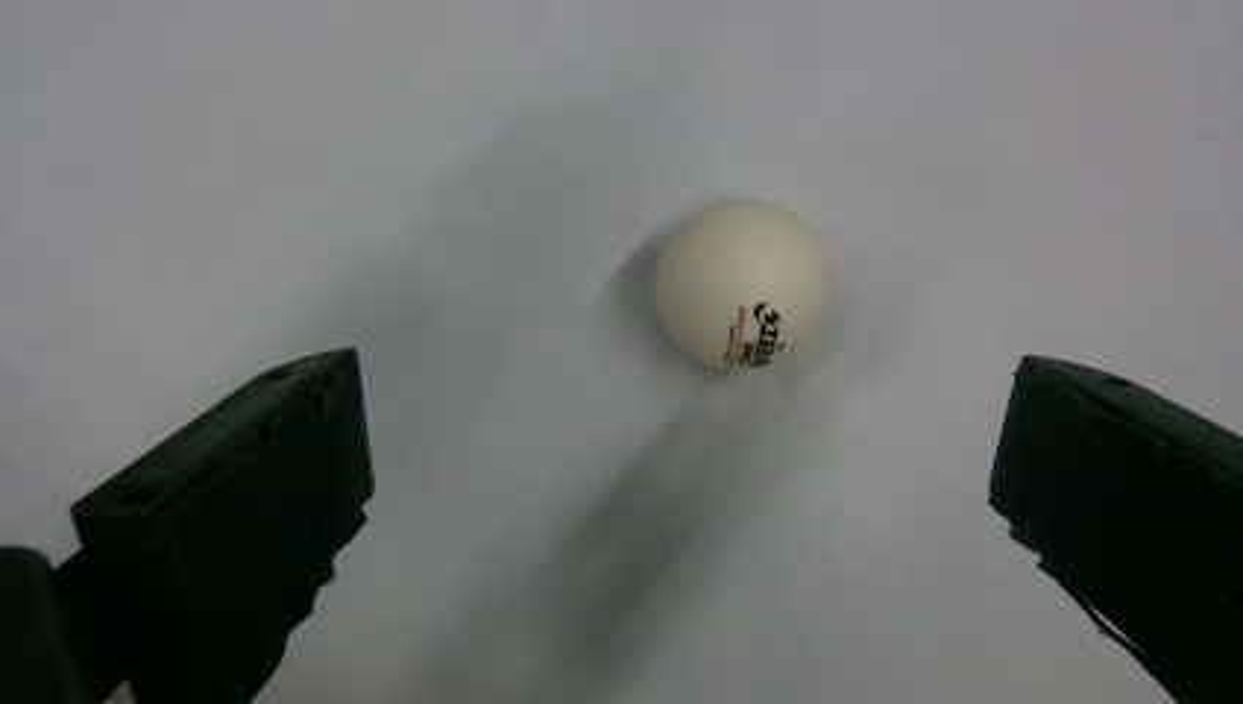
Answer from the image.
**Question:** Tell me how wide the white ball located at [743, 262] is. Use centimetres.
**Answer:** Around 3.7 cm.

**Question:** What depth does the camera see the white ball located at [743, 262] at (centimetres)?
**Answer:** Around 13.2 cm.

